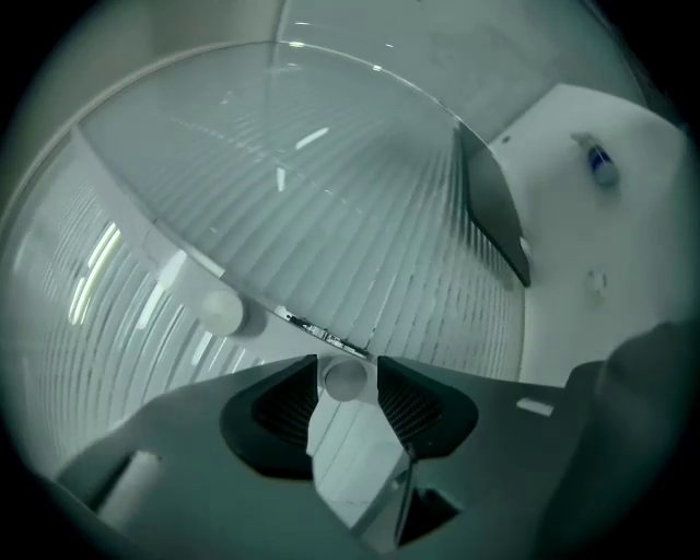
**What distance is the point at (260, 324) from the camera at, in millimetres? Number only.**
109

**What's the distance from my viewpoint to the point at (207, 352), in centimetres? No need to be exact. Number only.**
11

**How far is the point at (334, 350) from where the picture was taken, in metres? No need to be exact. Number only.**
0.12

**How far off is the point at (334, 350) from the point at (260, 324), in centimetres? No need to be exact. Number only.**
6

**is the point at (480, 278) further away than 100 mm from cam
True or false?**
True.

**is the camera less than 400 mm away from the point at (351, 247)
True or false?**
True.

